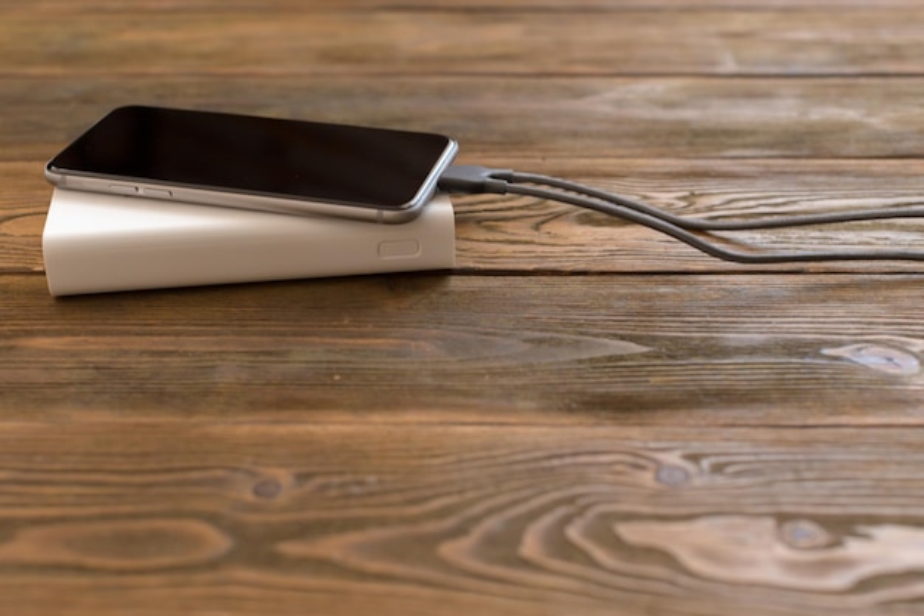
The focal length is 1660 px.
[request] In three-dimensional space, how far apart are the cable plug at (x=474, y=179) and the surface at (x=495, y=386) (m)? Leave out the unit.
[reply] 0.094
[request] How much is the distance from the white power bank at (x=225, y=243) to the smartphone at (x=256, y=163) (m)? Leave out the unit.
[reply] 0.039
[request] Now determine: the cable plug at (x=474, y=179) or the surface at (x=558, y=43), which is farther from the camera?
[reply] surface at (x=558, y=43)
